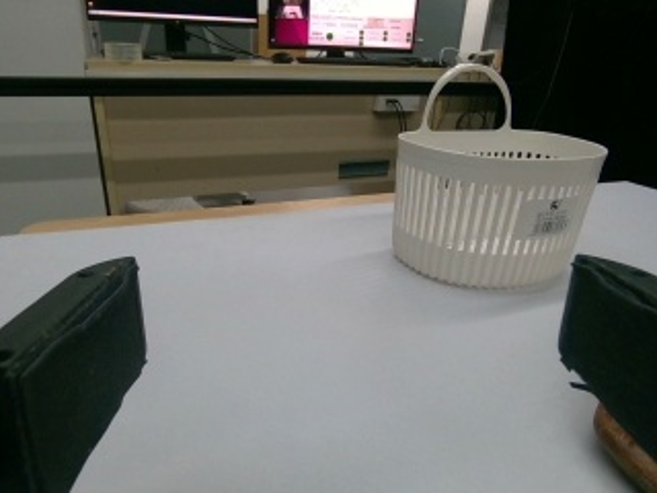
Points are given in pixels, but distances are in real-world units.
Q1. Next, the distance between the spot at (x=263, y=471) and the spot at (x=187, y=38).
A1. 82.6 inches

Q2. Which one is more distant from the lens: the spot at (x=362, y=286) or the spot at (x=372, y=136)?
A2. The spot at (x=372, y=136)

Q3. Please determine how far apart the spot at (x=372, y=136) and the spot at (x=23, y=70) are.
A3. 43.4 inches

Q4. What depth would a depth sensor at the camera report for the spot at (x=354, y=48)?
A4. 70.4 inches

Q5. The spot at (x=23, y=70) closer than 20 inches to the lens? Reply YES or NO.
A5. NO

Q6. Okay, how far behind the spot at (x=263, y=471) does the spot at (x=187, y=38) sit?
A6. 68.5 inches

Q7. Estimate the distance from the camera to the spot at (x=23, y=29).
A7. 42.5 inches

Q8. What's the distance between the spot at (x=354, y=48) and the spot at (x=23, y=29)?
A8. 45.4 inches

